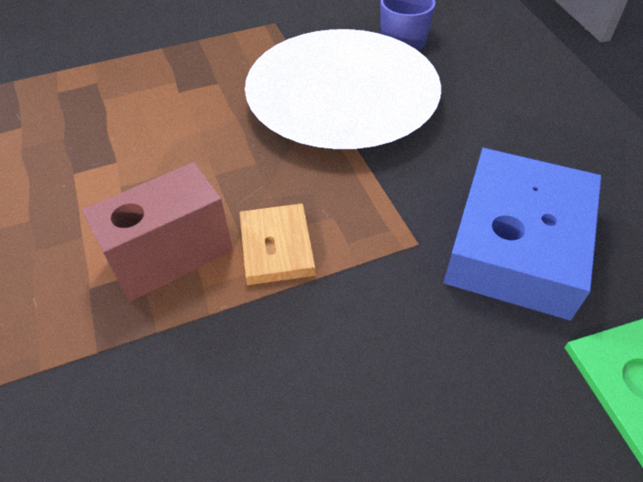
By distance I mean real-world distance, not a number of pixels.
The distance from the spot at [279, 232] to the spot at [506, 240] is 170 mm.
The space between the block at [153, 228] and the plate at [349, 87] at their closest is 95 mm.
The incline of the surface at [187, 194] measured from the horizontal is 0 deg.
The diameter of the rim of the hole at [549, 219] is 12 mm.
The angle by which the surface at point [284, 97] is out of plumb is 68 deg.
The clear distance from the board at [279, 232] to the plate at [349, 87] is 58 mm.
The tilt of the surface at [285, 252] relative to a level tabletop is 0 deg.
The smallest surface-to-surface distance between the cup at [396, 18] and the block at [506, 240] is 196 mm.
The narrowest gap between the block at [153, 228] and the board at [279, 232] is 8 mm.
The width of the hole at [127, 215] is 23 mm.
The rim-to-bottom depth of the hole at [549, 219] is 7 mm.
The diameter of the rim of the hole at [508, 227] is 24 mm.
